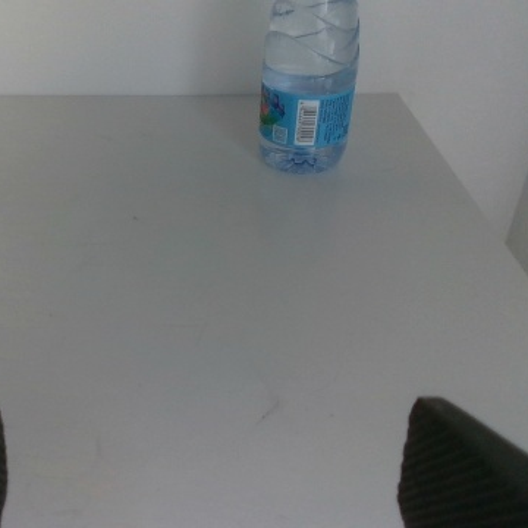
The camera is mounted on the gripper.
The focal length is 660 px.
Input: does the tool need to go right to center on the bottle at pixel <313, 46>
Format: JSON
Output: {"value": true}
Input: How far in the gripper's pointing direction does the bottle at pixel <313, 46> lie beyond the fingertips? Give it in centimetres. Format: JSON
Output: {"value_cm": 35.2}
